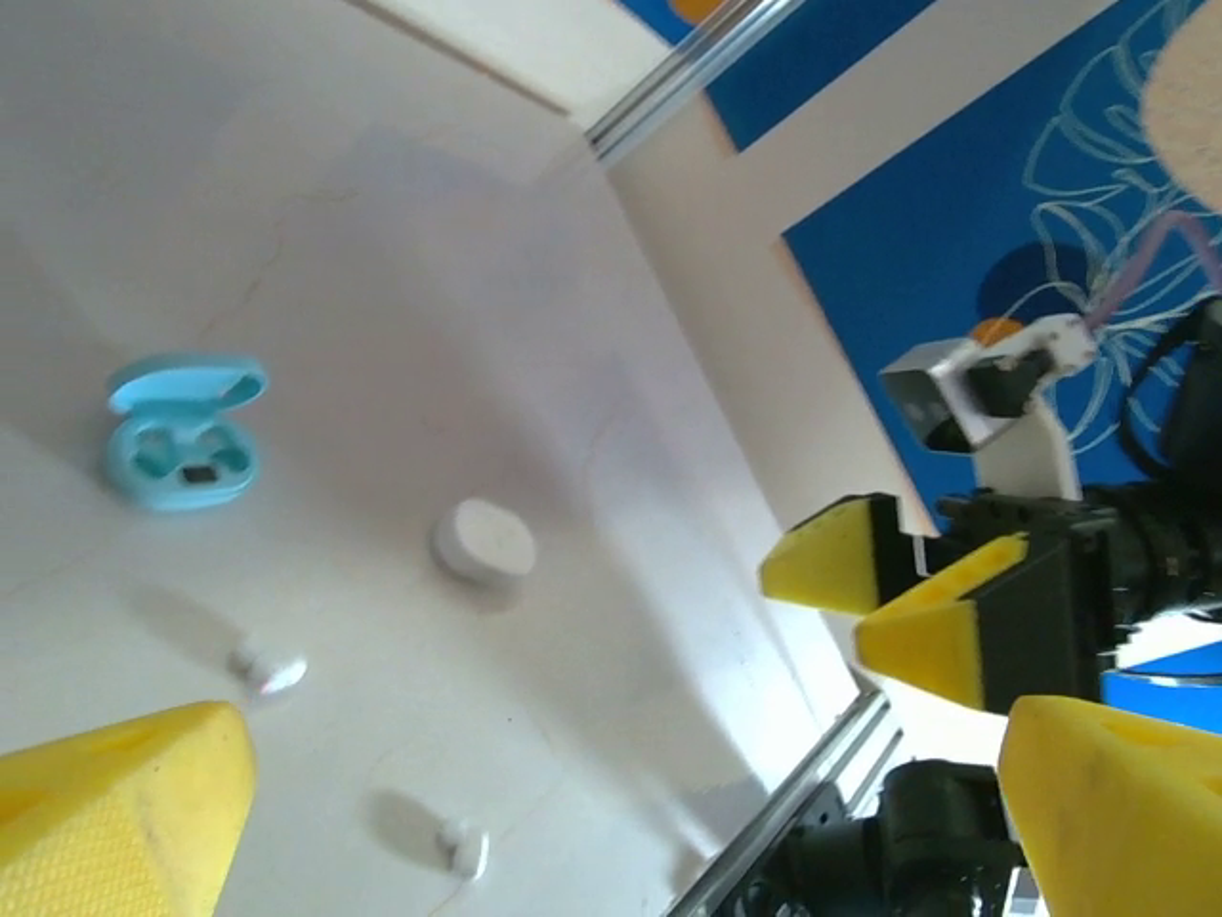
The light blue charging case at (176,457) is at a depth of 303 millimeters.
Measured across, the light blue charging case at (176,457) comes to 52 millimeters.
